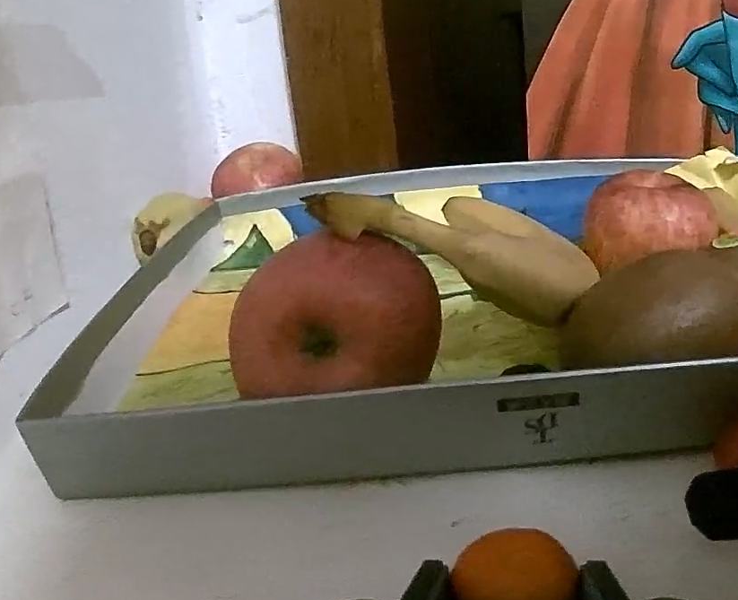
Find the depth of the spot at pixel (x=720, y=15). Roughly is fine. Answer in a sentence.
The spot at pixel (x=720, y=15) sits about 60 cm away.
How much is the distance from the spot at pixel (x=356, y=347) to the spot at pixel (x=720, y=15)? Roughly is fine. Tell me briefly.
Roughly 63 cm in a straight line.
The spot at pixel (x=364, y=20): less than 100 cm from camera?
Yes
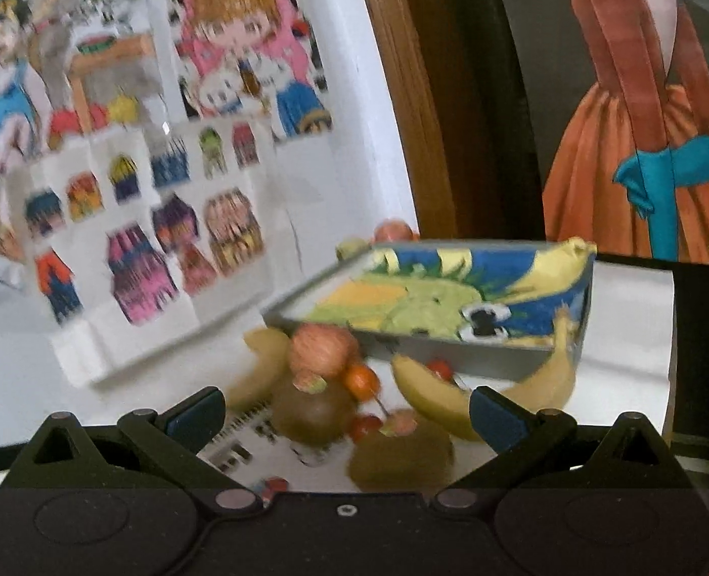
Find the depth of the spot at pixel (x=229, y=312). Roughly is fine. Answer in a sentence.
The spot at pixel (x=229, y=312) sits about 49 cm away.
How much is the distance from the spot at pixel (x=517, y=250) to the spot at pixel (x=598, y=268)? Roughly is fine. Tell me briefly.
Roughly 12 cm in a straight line.
The spot at pixel (x=598, y=268): less than 25 cm from camera?
No
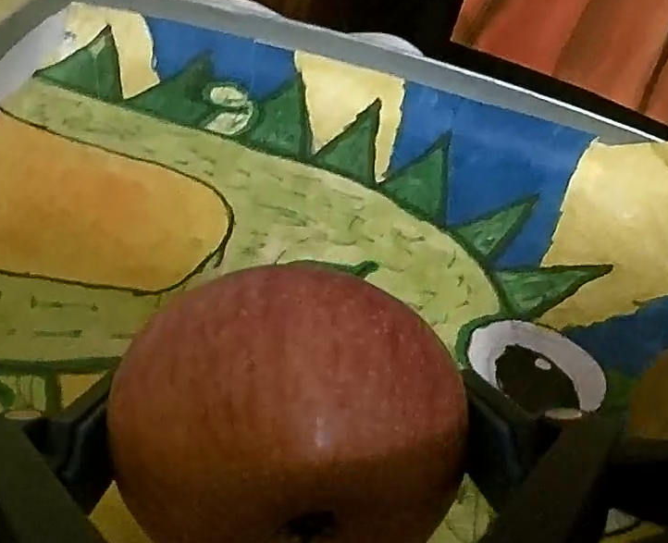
Find the depth of the spot at pixel (x=338, y=496). Roughly is fine. Answer in a sentence.
The spot at pixel (x=338, y=496) sits about 10 cm away.
How much is the distance from the spot at pixel (x=285, y=23) to the spot at pixel (x=124, y=405)? Roughly is fine. Tell me briefly.
Roughly 25 cm in a straight line.
The spot at pixel (x=285, y=23): less than 50 cm from camera?
Yes
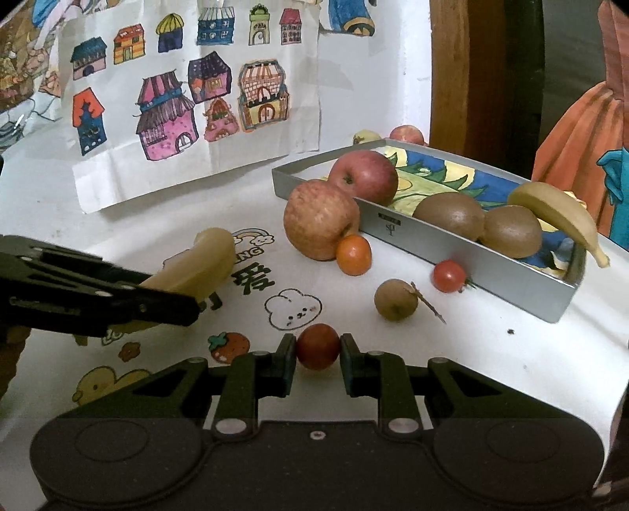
Find the depth of the spot at pixel (x=319, y=403). Roughly is fine. Answer in a sentence.
The spot at pixel (x=319, y=403) sits about 15 cm away.
How much is the distance from the spot at pixel (x=319, y=403) to the spot at pixel (x=388, y=54)? Roughly is fine. Tell me briefly.
Roughly 58 cm in a straight line.
The spot at pixel (x=147, y=197): less than 10 cm from camera?
No
